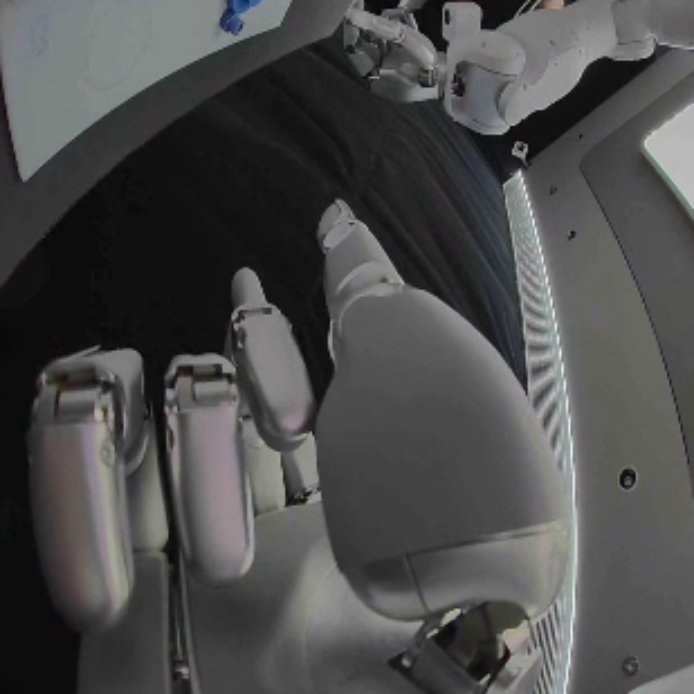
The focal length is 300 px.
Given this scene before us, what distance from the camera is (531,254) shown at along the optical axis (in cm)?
213.3

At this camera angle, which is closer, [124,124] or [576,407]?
[124,124]

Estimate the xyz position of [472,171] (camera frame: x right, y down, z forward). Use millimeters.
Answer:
(1054, -1146, 2217)

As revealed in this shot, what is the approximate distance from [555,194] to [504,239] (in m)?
0.70

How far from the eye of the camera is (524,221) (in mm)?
2423

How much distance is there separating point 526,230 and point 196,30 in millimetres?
2810

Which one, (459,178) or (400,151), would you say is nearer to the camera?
(400,151)

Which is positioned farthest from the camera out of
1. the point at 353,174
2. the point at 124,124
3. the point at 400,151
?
the point at 400,151

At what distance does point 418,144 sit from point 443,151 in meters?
0.38

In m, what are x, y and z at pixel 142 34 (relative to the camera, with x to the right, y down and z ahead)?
(-0.150, -0.184, 0.143)

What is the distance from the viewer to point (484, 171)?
248.8 cm

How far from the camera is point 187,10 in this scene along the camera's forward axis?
6.51 inches

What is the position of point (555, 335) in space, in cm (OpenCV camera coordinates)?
(128.5, -4.0, 161.3)

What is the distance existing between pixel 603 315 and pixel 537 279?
63.1 cm

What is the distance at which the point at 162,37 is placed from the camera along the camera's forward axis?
16.4 cm

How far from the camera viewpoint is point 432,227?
4.611ft

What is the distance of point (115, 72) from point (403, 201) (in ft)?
4.19

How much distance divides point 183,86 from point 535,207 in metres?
3.02

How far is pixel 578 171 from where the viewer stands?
2.07 metres

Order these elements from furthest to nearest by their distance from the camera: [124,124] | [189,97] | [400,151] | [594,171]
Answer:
[594,171] > [400,151] > [189,97] > [124,124]

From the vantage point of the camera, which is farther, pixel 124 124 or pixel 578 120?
pixel 578 120

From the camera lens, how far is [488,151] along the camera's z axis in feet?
9.47

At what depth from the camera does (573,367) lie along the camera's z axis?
4.689 ft
